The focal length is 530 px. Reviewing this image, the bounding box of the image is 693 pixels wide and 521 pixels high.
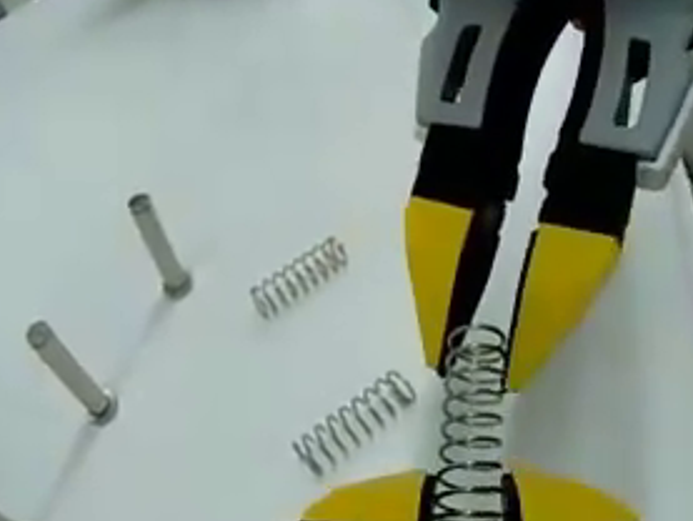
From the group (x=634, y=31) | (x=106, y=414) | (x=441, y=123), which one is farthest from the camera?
(x=106, y=414)

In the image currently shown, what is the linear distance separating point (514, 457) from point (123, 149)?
352mm

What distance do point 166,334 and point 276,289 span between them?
0.062 m

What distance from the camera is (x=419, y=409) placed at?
205mm

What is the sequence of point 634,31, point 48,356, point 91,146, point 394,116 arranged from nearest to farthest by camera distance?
point 634,31 < point 48,356 < point 394,116 < point 91,146

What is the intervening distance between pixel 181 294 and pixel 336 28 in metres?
0.348

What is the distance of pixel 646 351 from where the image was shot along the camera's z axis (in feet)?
0.663

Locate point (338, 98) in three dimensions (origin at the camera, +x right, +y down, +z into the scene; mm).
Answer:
(-9, -122, 392)

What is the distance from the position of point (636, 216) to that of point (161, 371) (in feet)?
0.861

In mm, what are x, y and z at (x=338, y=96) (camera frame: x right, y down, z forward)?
(-9, -125, 395)

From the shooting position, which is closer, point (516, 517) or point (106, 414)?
point (516, 517)

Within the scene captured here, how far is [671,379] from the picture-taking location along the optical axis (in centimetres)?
19.0

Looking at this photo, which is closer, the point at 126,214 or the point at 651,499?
the point at 651,499

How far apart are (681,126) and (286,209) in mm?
228

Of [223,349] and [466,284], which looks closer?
[466,284]

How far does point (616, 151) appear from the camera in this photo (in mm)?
118

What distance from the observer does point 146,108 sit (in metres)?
0.429

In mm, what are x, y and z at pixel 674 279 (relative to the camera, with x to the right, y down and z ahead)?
(162, 11, 227)

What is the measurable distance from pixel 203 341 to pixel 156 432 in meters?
0.050

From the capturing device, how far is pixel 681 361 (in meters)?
0.195

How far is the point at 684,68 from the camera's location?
4.29 inches

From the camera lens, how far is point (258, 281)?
26.2 centimetres

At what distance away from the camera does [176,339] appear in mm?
249
